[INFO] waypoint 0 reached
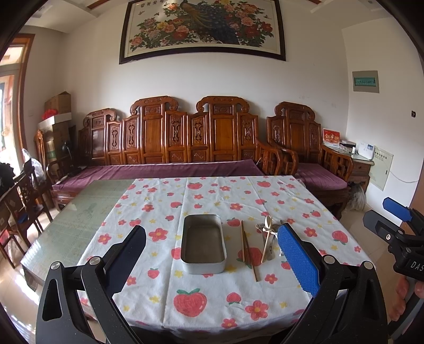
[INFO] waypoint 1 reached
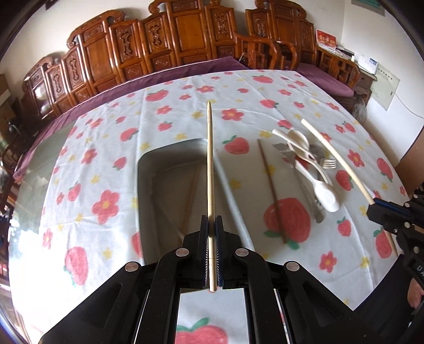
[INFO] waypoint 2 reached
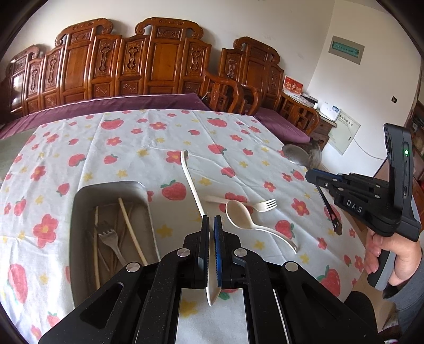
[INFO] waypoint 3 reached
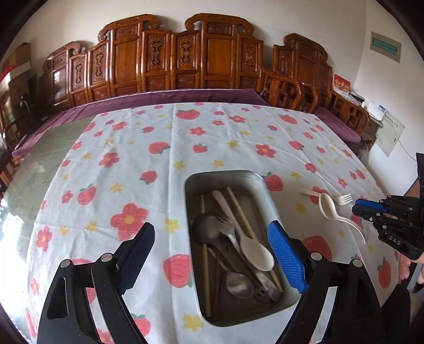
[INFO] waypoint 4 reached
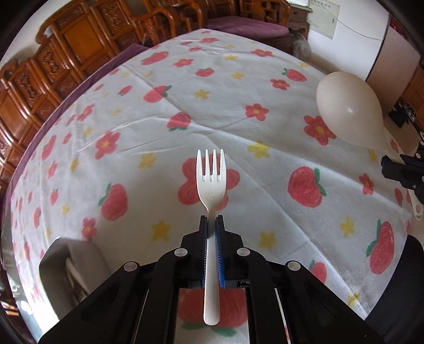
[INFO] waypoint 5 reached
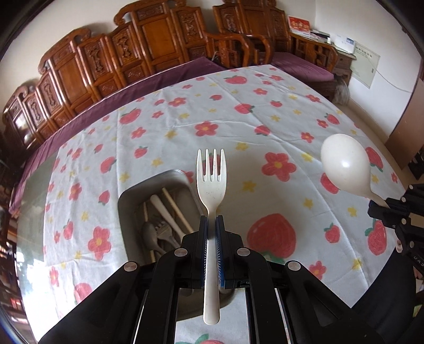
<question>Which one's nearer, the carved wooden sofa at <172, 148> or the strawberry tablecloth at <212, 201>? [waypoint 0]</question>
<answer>The strawberry tablecloth.</answer>
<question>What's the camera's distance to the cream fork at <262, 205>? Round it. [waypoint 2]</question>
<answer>Around 1 ft.</answer>
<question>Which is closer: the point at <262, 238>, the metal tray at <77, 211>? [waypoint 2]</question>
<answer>The metal tray at <77, 211>.</answer>
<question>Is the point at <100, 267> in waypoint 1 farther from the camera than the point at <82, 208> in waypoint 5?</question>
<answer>No.</answer>
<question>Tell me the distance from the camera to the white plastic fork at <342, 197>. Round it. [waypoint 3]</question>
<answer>Around 1 ft.</answer>
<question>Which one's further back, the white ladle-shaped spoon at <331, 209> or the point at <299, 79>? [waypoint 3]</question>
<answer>The point at <299, 79>.</answer>
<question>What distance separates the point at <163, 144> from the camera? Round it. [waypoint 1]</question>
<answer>Around 1 ft.</answer>
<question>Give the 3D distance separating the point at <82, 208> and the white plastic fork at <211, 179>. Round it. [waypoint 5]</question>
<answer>Around 1 ft.</answer>
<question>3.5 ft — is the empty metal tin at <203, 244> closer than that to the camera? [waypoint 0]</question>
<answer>Yes.</answer>
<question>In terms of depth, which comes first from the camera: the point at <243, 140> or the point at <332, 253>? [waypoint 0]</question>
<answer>The point at <332, 253>.</answer>
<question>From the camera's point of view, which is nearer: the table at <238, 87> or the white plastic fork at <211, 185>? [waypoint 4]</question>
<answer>The white plastic fork.</answer>
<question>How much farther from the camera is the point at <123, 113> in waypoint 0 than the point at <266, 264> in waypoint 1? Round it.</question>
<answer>5 ft.</answer>
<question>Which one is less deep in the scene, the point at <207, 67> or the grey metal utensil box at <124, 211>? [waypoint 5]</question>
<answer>The grey metal utensil box at <124, 211>.</answer>
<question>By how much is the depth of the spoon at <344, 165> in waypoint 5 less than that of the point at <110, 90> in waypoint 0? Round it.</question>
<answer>4 ft.</answer>
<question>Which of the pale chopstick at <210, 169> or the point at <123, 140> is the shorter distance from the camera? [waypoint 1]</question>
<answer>The pale chopstick at <210, 169>.</answer>
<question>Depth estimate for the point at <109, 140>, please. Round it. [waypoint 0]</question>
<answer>Around 5 ft.</answer>
